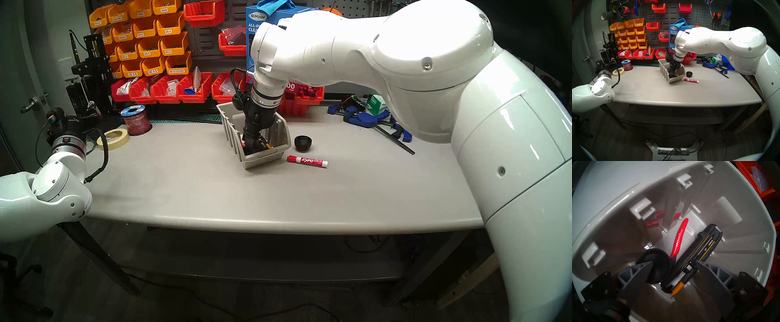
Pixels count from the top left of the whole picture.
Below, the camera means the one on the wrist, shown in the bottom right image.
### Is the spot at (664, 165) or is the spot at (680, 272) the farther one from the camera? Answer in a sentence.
Given the spot at (664, 165) and the spot at (680, 272), the farther one from the lens is the spot at (664, 165).

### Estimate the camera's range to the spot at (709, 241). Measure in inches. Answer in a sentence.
Along the camera's viewing axis, the spot at (709, 241) is 6 inches out.

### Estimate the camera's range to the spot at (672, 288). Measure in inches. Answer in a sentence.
The picture puts the spot at (672, 288) at a depth of 5 inches.

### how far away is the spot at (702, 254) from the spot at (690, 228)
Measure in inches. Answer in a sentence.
Going straight from the spot at (690, 228) to the spot at (702, 254) covers 3 inches.

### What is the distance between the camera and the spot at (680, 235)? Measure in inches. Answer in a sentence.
In camera coordinates, the spot at (680, 235) has a depth of 7 inches.

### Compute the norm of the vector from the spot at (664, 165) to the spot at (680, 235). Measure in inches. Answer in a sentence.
Between the spot at (664, 165) and the spot at (680, 235), the distance is 9 inches.

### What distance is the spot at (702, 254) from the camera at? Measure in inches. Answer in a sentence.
The distance between the lens and the spot at (702, 254) is 6 inches.

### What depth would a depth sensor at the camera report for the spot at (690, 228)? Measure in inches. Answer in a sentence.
The depth of the spot at (690, 228) is 7 inches.

